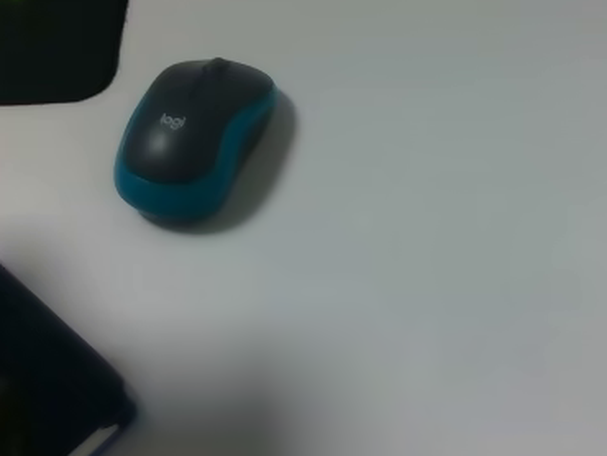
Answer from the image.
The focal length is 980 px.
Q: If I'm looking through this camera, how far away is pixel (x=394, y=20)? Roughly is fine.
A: approximately 506 millimetres
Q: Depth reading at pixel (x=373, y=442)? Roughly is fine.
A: approximately 382 millimetres
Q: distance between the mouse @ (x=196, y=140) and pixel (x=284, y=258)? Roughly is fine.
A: approximately 64 millimetres
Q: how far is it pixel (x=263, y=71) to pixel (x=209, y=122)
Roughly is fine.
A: approximately 70 millimetres
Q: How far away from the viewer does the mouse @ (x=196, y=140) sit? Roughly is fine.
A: approximately 433 millimetres
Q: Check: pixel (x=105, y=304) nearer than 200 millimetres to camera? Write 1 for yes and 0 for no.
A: 0
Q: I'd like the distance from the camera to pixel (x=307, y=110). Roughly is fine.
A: approximately 479 millimetres
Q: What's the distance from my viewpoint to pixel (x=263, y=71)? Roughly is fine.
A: approximately 496 millimetres
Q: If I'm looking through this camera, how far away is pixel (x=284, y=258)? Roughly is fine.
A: approximately 435 millimetres
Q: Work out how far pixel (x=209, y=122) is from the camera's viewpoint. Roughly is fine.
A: approximately 437 millimetres
